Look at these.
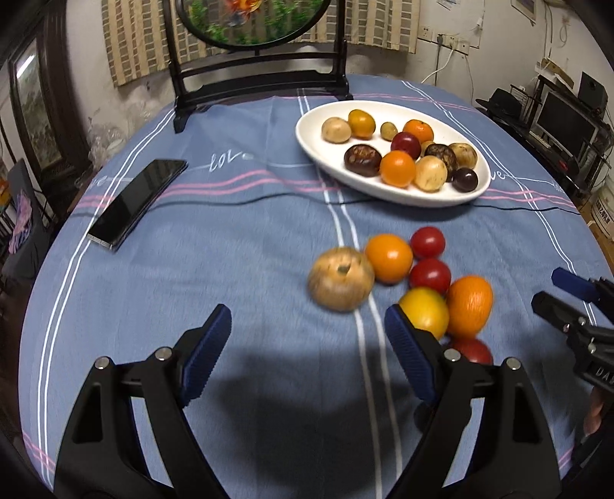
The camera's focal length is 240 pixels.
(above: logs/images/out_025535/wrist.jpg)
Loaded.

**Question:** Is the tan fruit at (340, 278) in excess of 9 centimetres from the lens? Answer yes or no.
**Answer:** yes

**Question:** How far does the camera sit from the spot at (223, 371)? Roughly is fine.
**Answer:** 13 centimetres

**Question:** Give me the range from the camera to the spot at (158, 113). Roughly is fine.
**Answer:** 42 centimetres

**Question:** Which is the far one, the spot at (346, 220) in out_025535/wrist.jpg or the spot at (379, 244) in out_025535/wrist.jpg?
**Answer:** the spot at (346, 220) in out_025535/wrist.jpg

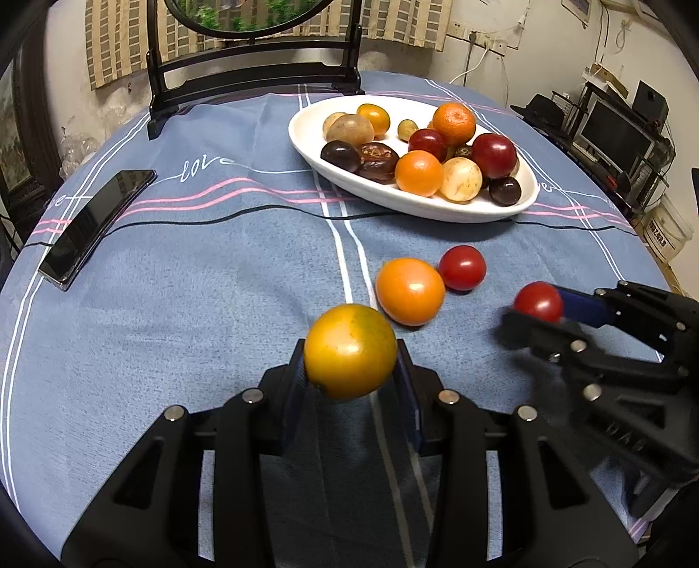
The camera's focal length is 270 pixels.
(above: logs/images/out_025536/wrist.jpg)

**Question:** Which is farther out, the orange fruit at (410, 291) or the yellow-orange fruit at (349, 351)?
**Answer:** the orange fruit

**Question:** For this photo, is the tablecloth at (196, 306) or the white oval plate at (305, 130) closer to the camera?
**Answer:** the tablecloth

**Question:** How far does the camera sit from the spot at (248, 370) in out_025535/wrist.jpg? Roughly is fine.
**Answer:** 13 centimetres

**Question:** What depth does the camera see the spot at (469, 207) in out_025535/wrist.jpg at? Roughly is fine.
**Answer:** 22 centimetres

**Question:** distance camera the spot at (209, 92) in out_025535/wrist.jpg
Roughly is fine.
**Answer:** 39 centimetres

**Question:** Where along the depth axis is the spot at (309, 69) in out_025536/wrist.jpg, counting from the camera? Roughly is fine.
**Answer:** 36 centimetres

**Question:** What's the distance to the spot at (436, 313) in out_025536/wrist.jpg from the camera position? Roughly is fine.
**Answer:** 13 centimetres

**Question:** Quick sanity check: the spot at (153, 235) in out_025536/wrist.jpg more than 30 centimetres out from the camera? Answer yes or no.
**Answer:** no

